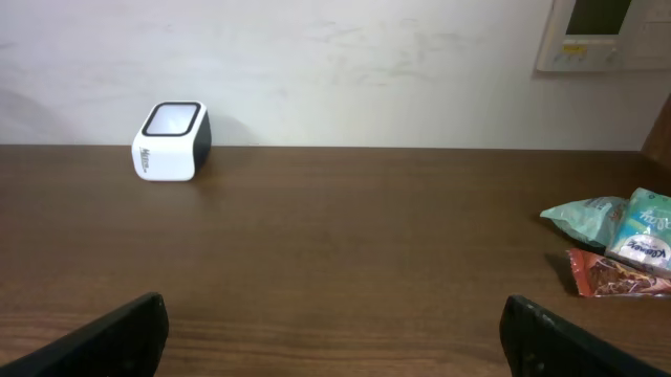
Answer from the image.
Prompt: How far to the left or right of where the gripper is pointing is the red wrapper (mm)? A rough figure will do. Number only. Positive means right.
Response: 254

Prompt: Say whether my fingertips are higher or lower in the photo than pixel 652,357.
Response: higher

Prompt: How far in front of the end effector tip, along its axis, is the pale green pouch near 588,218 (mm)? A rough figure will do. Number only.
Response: 260

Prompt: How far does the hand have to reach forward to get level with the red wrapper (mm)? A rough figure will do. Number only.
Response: 180

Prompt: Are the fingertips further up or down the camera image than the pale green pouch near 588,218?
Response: down

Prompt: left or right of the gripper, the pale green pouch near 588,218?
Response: right

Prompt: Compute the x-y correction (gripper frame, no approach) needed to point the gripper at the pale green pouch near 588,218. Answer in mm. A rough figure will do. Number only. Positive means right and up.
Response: (285, -117)

